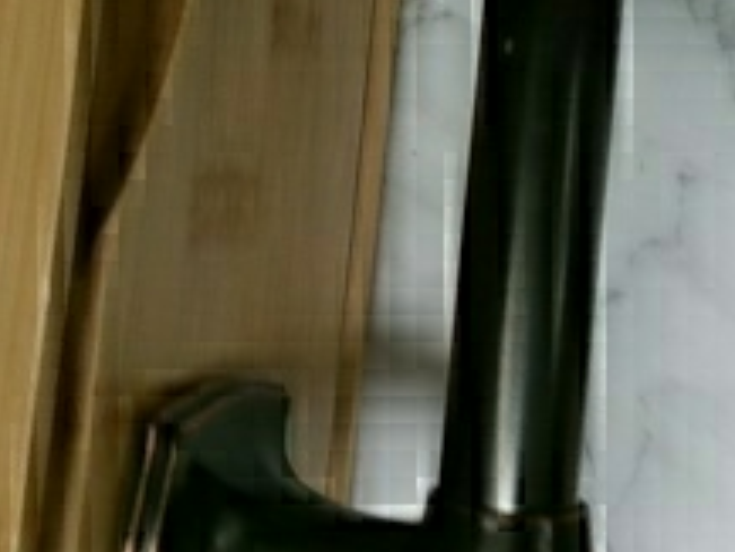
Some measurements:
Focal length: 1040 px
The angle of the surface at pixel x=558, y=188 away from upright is 66 degrees.
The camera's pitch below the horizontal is 71 degrees.
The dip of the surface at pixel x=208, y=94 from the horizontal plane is 90 degrees.
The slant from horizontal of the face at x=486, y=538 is 5 degrees.
